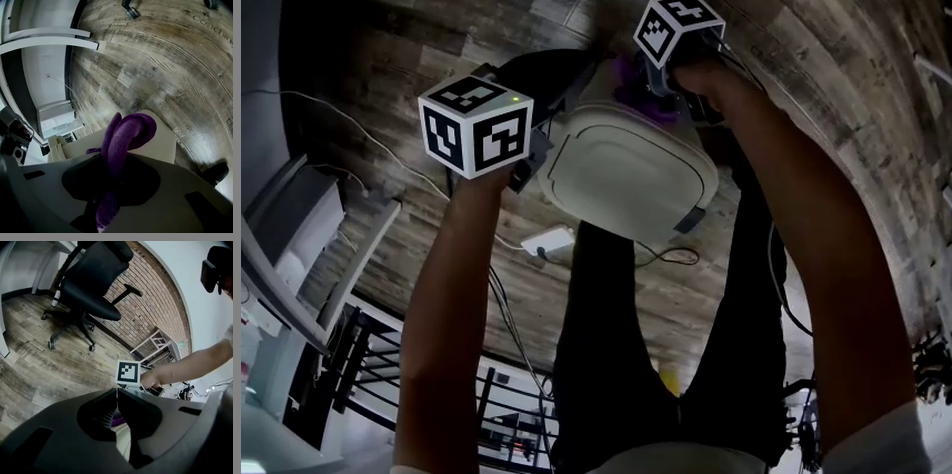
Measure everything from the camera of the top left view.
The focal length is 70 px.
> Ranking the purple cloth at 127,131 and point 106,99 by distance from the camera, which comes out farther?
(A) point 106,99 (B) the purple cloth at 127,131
(A) point 106,99
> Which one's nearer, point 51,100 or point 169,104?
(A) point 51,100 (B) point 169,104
(B) point 169,104
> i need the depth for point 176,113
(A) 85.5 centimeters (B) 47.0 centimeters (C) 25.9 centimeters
(C) 25.9 centimeters
